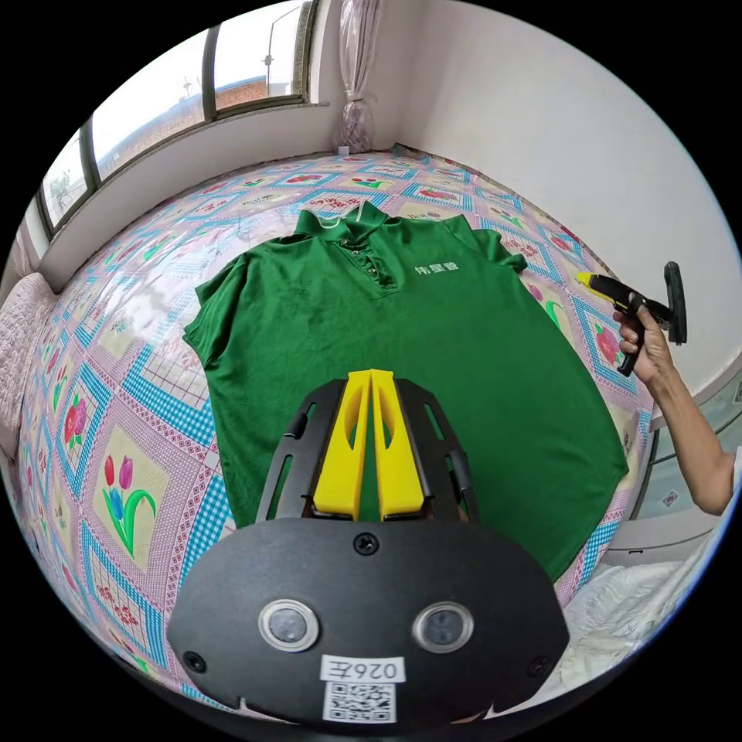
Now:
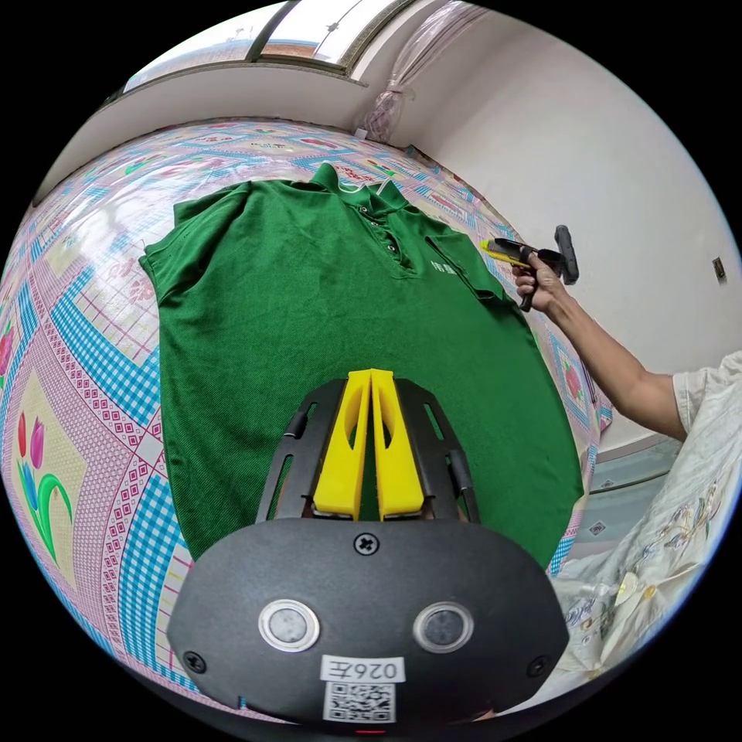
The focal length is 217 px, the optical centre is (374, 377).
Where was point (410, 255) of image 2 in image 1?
[390, 270]
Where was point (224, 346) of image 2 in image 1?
[249, 388]
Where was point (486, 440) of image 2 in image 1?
[475, 429]
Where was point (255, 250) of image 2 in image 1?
[261, 312]
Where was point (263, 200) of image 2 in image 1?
[260, 265]
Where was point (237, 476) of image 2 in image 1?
[262, 470]
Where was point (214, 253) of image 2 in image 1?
[232, 323]
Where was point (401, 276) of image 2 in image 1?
[381, 294]
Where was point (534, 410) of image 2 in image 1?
[546, 390]
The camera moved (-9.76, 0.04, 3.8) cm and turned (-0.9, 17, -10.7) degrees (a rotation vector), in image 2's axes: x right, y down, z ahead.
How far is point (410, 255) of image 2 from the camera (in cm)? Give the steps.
Match in image 1: (390, 270)
Lens distortion: too large to triangulate
Estimated depth ≈ 31.5 cm
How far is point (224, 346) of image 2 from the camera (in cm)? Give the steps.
Match in image 1: (249, 388)
Lens distortion: too large to triangulate
Estimated depth ≈ 14.9 cm
